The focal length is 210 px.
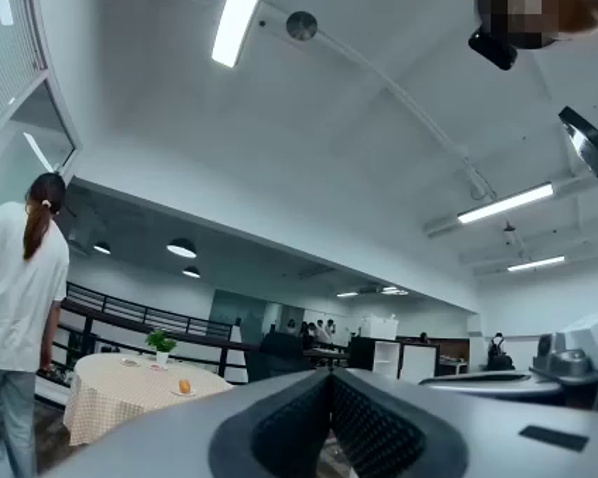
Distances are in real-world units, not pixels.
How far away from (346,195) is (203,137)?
2.14 m

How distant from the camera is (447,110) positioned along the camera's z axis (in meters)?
2.05

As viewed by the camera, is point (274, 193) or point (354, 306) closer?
point (274, 193)

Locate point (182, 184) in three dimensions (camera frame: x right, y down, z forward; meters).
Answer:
(-1.273, -0.615, 2.218)

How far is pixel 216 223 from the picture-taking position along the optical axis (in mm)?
2261

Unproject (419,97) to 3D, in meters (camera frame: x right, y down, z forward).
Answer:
(1.360, -1.719, 2.071)

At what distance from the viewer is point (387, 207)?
3.62 m

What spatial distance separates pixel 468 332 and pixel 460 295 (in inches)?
56.27

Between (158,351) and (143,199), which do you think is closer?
(158,351)

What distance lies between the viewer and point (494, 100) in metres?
1.66

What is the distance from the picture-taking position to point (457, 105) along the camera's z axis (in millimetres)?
1936

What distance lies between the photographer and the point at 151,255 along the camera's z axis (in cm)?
593.9

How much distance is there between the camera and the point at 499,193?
2.65 metres

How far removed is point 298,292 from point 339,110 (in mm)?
5433

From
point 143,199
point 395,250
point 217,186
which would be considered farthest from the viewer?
point 395,250

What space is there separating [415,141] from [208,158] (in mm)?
2695

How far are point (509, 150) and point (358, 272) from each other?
2.81 m

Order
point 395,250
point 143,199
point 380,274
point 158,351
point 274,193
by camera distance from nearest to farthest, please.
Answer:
1. point 158,351
2. point 143,199
3. point 274,193
4. point 380,274
5. point 395,250

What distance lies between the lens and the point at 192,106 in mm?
2535

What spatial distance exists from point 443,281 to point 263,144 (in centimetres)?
430.8

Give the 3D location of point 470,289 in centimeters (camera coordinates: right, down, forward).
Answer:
(445.5, 124.9, 439.8)

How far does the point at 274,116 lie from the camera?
285.3 cm

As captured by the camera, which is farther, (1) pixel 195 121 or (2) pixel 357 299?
(2) pixel 357 299
